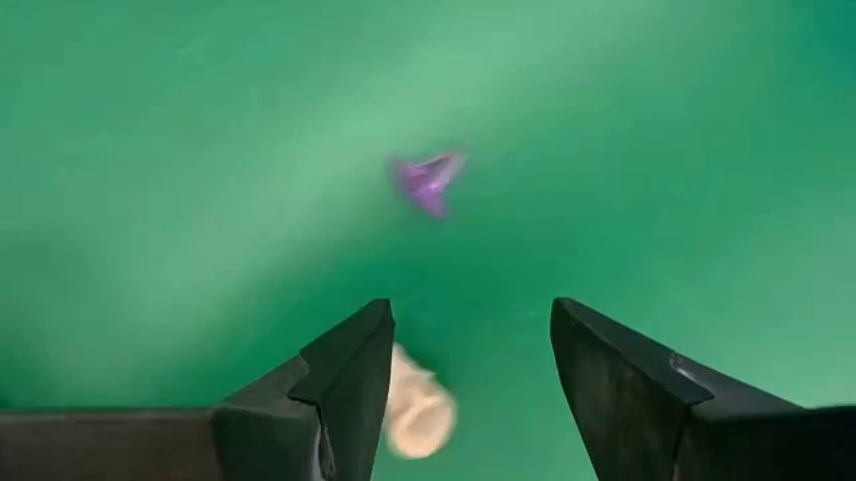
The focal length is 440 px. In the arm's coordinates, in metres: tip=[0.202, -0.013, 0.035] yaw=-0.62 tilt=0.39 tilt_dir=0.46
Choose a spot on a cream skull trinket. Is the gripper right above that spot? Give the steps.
Cream skull trinket: pixel (417, 408)
Where the gripper would land: (472, 319)
Gap right in the image ≈ -0.014 m
Gap up in the image ≈ -0.021 m
Image right, in the arm's axes = (cos(yaw), sin(yaw)) = (cos(-0.62), sin(-0.62)) = (0.814, -0.581)
Image up, in the arm's axes = (-sin(yaw), cos(yaw)) = (0.581, 0.814)
Move = gap right * image right + gap up * image up = -0.014 * (0.814, -0.581) + (-0.021) * (0.581, 0.814) = (-0.024, -0.009) m
New position = tip + move = (0.202, -0.013) + (-0.024, -0.009) = (0.178, -0.022) m
Length of the move = sqrt((-0.024)^2 + (-0.009)^2) = 0.026 m
Lined up (within 0.02 m)? 0.026 >= 0.02, so no
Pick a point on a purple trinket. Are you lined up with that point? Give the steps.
Purple trinket: pixel (428, 181)
Where the gripper would land: (472, 319)
Gap right in the image ≈ -0.012 m
Gap up in the image ≈ 0.033 m
Image right, in the arm's axes = (cos(yaw), sin(yaw)) = (cos(-0.62), sin(-0.62)) = (0.814, -0.581)
Image up, in the arm's axes = (-sin(yaw), cos(yaw)) = (0.581, 0.814)
Move = gap right * image right + gap up * image up = -0.012 * (0.814, -0.581) + 0.033 * (0.581, 0.814) = (0.009, 0.034) m
New position = tip + move = (0.202, -0.013) + (0.009, 0.034) = (0.211, 0.021) m
Length of the move = sqrt(0.009^2 + 0.034^2) = 0.035 m
Lined up (within 0.02 m)? 0.035 >= 0.02, so no
